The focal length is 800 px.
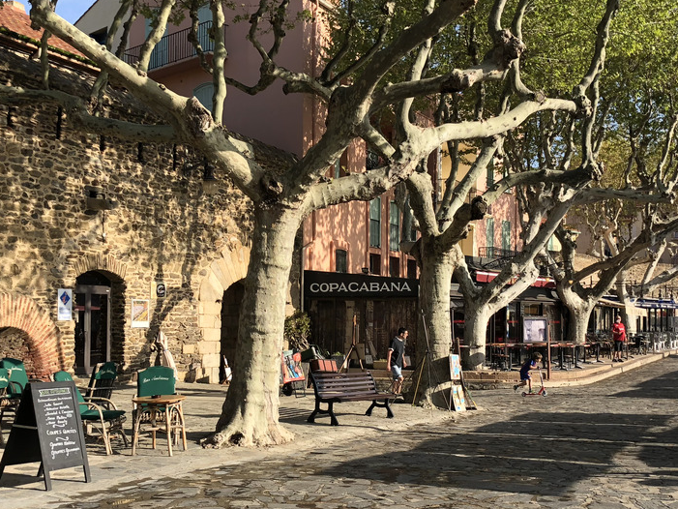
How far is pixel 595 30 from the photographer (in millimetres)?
18038

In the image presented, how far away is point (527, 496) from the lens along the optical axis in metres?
6.87

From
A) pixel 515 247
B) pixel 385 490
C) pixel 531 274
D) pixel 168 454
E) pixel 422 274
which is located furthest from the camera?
pixel 515 247

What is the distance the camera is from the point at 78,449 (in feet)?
24.6

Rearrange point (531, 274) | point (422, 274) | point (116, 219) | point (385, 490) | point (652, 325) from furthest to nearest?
point (652, 325) > point (531, 274) > point (116, 219) > point (422, 274) > point (385, 490)

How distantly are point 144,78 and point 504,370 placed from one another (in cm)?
1655

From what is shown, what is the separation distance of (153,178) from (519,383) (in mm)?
10079

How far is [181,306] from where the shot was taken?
62.1 feet

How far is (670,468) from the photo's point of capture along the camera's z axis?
8.41 meters

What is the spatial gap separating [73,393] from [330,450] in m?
3.48

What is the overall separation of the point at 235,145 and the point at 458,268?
11.0m

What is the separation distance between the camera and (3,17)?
60.0ft

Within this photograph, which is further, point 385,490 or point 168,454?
point 168,454

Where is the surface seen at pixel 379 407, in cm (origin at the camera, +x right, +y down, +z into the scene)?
(73, 276, 1438)

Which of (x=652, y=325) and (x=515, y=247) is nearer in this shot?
(x=515, y=247)

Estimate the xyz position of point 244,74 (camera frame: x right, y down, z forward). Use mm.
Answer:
(-2906, -5465, 24888)

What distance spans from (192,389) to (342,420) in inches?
229

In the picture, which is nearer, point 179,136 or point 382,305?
point 179,136

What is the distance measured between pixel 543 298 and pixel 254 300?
19586 millimetres

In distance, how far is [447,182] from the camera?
18.8 m

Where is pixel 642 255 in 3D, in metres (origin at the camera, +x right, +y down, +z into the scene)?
(17.93, 0.13, 48.09)

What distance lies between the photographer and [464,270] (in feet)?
65.9

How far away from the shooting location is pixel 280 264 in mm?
10259
